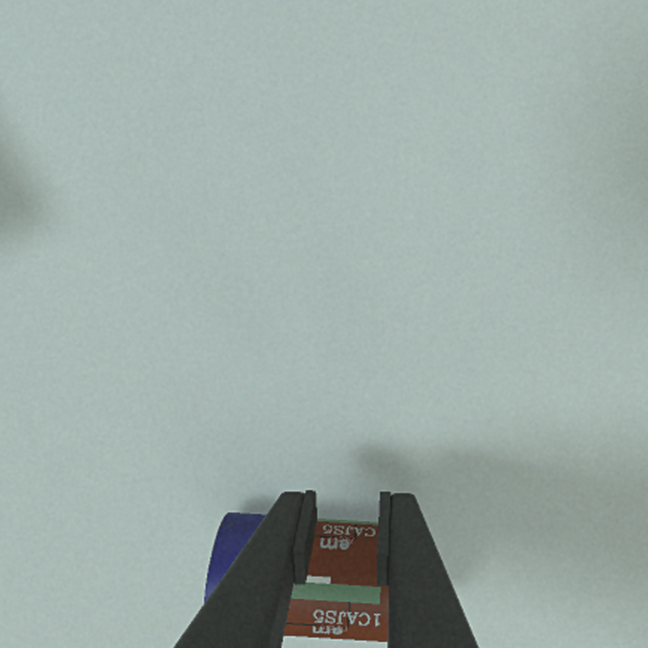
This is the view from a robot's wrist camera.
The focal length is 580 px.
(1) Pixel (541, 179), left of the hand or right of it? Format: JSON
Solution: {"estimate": "right"}
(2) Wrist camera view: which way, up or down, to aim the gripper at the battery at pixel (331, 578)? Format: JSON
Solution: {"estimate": "down"}
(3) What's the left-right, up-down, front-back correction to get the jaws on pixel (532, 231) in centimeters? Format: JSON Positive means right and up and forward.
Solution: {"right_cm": 3.9, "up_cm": 5.3, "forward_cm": 2.3}
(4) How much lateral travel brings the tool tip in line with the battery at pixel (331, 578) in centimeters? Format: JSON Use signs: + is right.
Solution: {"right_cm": -0.4}
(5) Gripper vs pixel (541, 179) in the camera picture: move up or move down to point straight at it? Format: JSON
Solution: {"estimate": "up"}
